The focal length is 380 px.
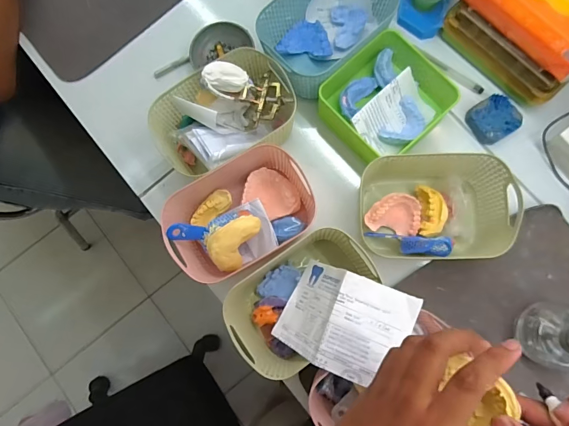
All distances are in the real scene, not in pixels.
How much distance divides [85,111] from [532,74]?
605 millimetres

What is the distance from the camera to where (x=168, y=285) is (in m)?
1.287

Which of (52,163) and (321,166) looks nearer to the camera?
(321,166)

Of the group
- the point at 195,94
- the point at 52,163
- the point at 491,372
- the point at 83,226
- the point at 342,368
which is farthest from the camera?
the point at 83,226

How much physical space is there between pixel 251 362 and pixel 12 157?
2.168ft

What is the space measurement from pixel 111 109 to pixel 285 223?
30.4cm

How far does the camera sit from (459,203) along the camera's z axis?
46.5 centimetres

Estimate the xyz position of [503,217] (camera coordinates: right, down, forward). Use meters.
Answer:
(0.251, 0.005, 0.440)

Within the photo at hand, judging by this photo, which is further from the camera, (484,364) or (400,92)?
(400,92)

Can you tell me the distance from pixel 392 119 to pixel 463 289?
9.22 inches

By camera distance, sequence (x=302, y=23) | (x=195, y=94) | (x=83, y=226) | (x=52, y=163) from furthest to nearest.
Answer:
1. (x=83, y=226)
2. (x=52, y=163)
3. (x=302, y=23)
4. (x=195, y=94)

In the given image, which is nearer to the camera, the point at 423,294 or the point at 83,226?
the point at 423,294

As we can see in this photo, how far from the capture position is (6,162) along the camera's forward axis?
0.754m

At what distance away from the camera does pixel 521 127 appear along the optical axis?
0.519m

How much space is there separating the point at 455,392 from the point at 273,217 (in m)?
0.305

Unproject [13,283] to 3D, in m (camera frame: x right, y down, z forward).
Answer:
(-1.024, 0.265, 1.447)

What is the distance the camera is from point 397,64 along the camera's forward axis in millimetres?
526

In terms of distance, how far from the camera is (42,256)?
1.515 metres

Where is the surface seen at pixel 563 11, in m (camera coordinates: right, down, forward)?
(0.307, -0.222, 0.422)

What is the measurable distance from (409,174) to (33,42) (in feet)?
1.898

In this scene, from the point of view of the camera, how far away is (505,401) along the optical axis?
0.262m

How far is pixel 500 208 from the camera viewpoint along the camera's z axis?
442 mm

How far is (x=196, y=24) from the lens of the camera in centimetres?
55.7
